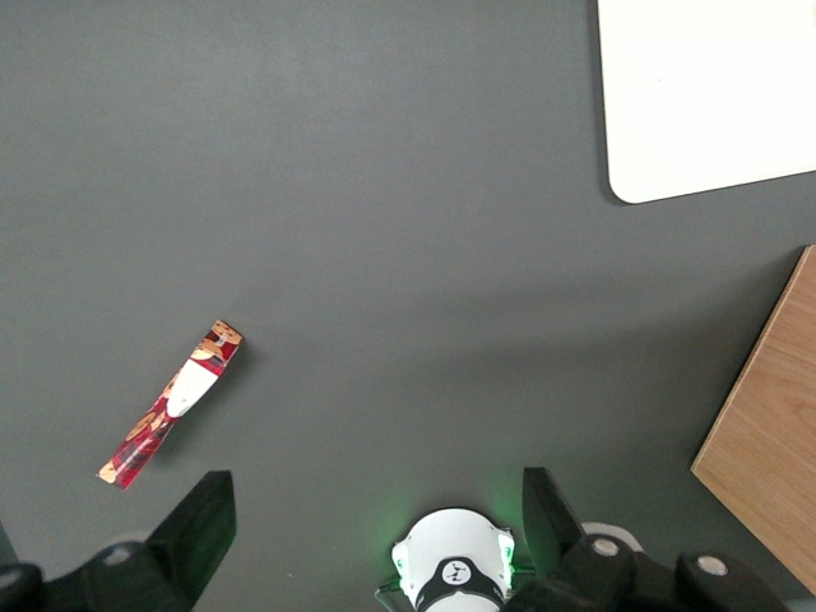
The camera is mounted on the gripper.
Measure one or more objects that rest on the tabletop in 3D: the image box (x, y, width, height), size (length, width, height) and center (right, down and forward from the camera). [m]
1. red snack packet: [98, 320, 146, 170], [0.231, 0.044, 0.095], [-0.300, 0.124, 0.633] m

